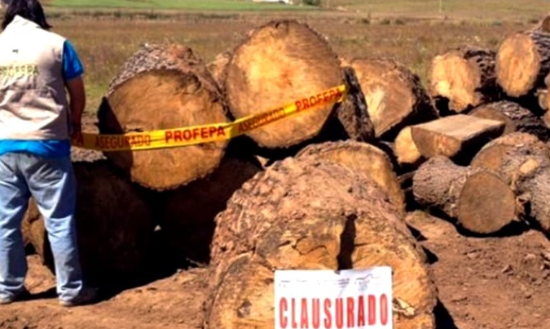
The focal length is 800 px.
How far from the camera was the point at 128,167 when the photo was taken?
20.4ft

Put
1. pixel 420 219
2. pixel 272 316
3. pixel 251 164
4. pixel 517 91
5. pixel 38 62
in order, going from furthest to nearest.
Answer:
pixel 517 91 > pixel 420 219 > pixel 251 164 > pixel 38 62 > pixel 272 316

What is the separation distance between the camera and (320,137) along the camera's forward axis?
6.76 m

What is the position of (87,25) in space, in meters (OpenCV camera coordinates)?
(-11.65, -8.61, 49.56)

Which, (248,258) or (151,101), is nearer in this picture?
(248,258)

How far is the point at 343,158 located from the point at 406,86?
2376mm

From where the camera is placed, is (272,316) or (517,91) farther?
(517,91)

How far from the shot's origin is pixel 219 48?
3022cm

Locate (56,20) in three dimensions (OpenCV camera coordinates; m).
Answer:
(-16.23, -10.66, 59.25)

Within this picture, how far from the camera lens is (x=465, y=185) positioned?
7.48 meters

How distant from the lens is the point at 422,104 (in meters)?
9.14

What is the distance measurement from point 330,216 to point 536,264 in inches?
120

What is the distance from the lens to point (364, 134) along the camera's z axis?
741 centimetres

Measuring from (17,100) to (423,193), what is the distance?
164 inches

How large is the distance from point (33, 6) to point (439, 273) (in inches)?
149

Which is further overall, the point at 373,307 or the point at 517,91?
the point at 517,91

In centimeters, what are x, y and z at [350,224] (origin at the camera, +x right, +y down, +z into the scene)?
(41, 32, 437)

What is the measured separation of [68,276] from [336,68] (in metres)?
2.67

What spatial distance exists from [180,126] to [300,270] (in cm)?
225

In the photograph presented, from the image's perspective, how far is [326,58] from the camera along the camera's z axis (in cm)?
660

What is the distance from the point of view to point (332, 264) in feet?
14.3

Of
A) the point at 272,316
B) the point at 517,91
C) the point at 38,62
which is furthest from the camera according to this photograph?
the point at 517,91

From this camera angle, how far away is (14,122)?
5.60 metres
